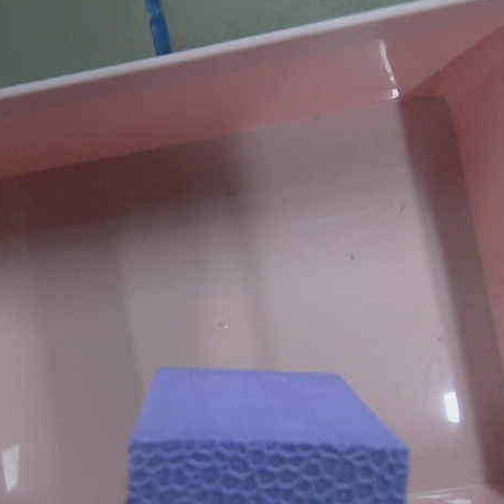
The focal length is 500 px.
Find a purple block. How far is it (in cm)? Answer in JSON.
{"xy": [222, 435], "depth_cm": 10.8}
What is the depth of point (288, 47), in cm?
20.7
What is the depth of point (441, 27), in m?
0.211
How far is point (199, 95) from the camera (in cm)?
24.2
